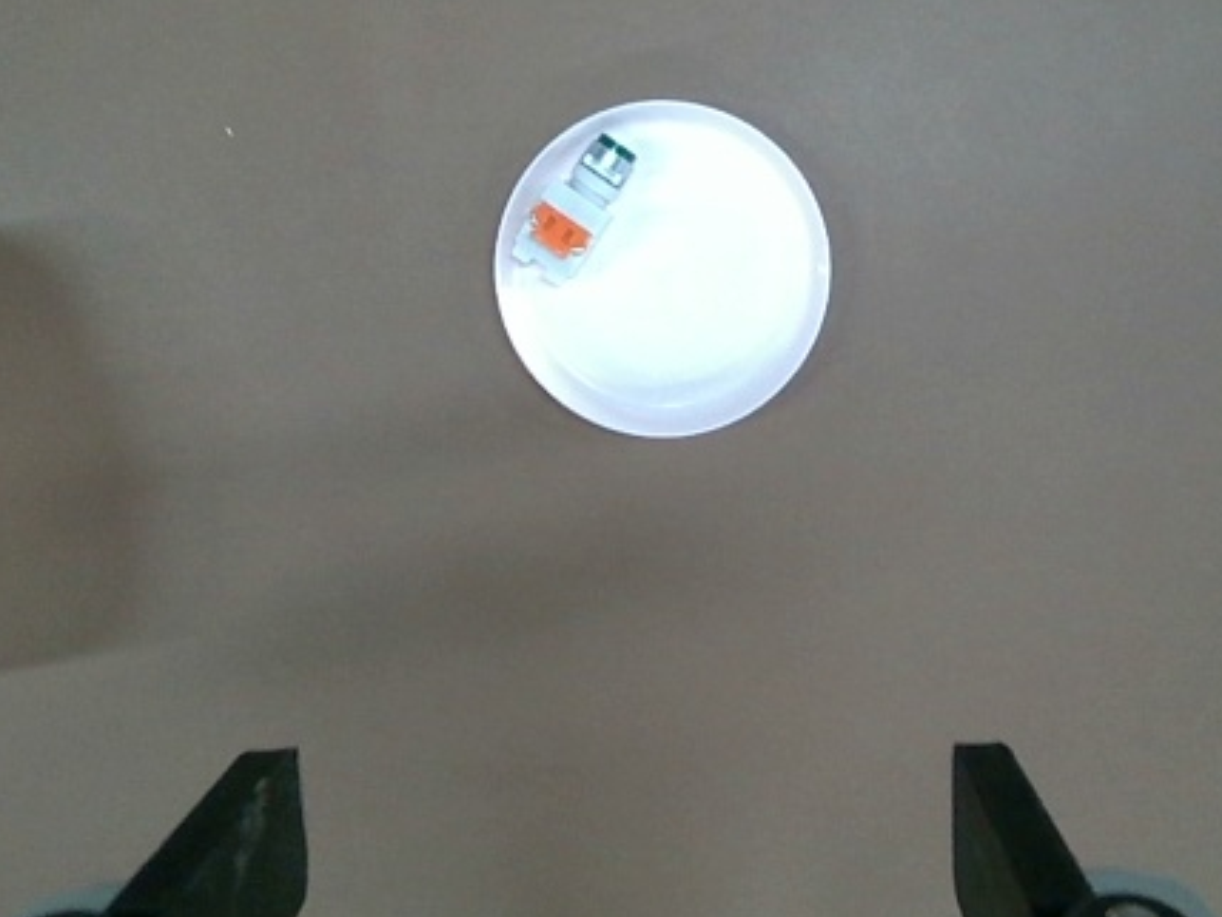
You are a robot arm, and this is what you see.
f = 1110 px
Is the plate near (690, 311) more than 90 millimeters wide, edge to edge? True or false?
true

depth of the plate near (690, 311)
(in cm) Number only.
62.6

